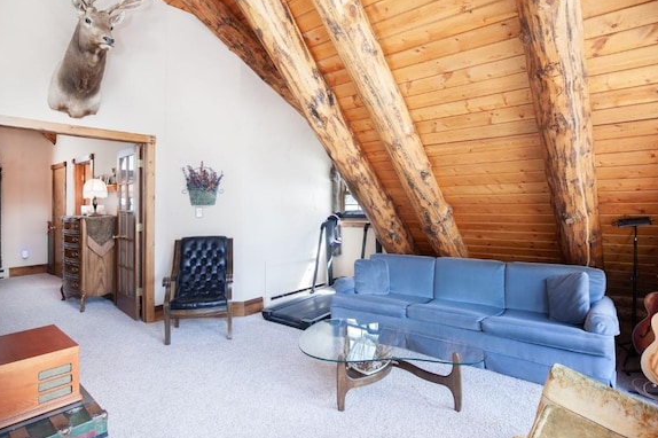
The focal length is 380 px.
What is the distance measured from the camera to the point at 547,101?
239 centimetres

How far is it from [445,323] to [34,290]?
6.01m

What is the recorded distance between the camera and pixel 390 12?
260 cm

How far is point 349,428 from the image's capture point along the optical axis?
233cm

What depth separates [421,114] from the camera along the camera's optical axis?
314 centimetres

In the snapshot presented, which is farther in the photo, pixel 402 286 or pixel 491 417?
pixel 402 286

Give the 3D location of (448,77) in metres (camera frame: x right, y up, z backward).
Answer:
(0.88, 1.04, -2.79)

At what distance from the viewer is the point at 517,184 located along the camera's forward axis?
329 cm

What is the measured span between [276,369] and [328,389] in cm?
54

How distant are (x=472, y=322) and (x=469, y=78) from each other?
196 cm

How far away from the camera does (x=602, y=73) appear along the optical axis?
2.33 metres

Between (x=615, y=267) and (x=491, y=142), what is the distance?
1.93 metres

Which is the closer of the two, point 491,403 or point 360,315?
point 491,403

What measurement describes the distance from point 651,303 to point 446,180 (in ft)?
5.97

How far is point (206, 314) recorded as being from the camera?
3.73 m

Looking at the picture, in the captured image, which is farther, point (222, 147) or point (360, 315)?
point (222, 147)

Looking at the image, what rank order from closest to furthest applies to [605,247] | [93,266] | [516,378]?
[516,378]
[605,247]
[93,266]

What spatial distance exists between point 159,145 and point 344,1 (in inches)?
109

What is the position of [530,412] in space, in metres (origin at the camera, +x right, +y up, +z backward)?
(1.31, -1.25, -2.52)

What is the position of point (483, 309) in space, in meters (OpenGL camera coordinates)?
(1.41, -0.82, -3.53)

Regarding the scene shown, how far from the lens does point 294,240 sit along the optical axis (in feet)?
17.7

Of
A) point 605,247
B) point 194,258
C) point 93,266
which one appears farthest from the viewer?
point 93,266

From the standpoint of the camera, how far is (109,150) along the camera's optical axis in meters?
5.80
